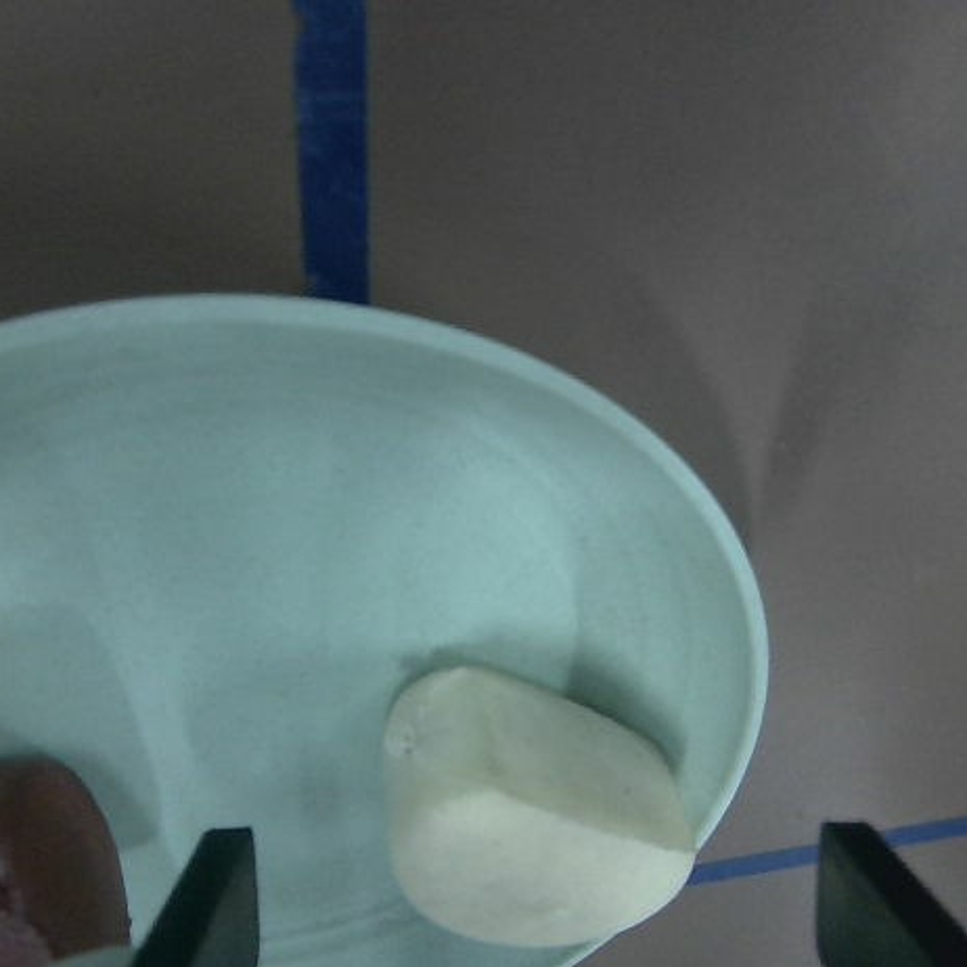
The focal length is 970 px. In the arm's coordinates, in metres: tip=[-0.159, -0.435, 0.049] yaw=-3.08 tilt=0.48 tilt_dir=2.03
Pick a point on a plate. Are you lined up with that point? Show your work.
Plate: pixel (153, 543)
Going straight down, the gripper lands at: (512, 796)
Gap right in the image ≈ -0.055 m
Gap up in the image ≈ 0.043 m
Image right, in the arm's axes = (cos(yaw), sin(yaw)) = (cos(-3.08), sin(-3.08)) = (-0.998, -0.062)
Image up, in the arm's axes = (-sin(yaw), cos(yaw)) = (0.062, -0.998)
Move = gap right × image right + gap up × image up = -0.055 × (-0.998, -0.062) + 0.043 × (0.062, -0.998) = (0.058, -0.040) m
Target = tip + move = (-0.159, -0.435) + (0.058, -0.040) = (-0.101, -0.475) m
Length of the move = √(0.058² + (-0.040)²) = 0.070 m
Lined up (within 0.02 m)? 0.070 ≥ 0.02, so no
